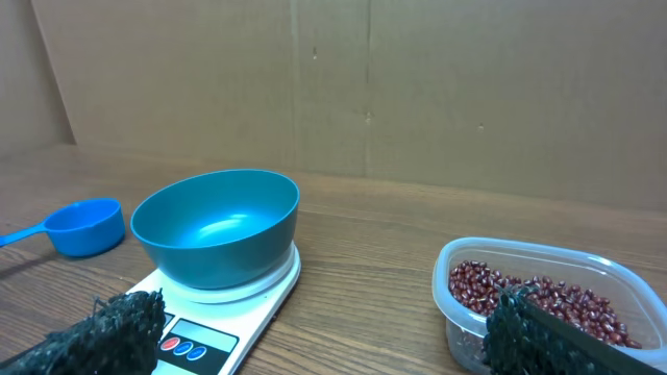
What's the minimum gripper opening that fits around the bowl at (214, 224) (inches)?
Somewhere near 5.4 inches.

Is the white square scale farther from the camera than the bowl at (214, 224), or is it the other way around?
The bowl is more distant.

Now find how far the small blue scoop at (84, 234) is from the white square scale at (216, 323). I need it in inches.
approx 9.6 inches

Compute the depth of the small blue scoop in camera coordinates. I need it in inches.
About 16.6 inches.

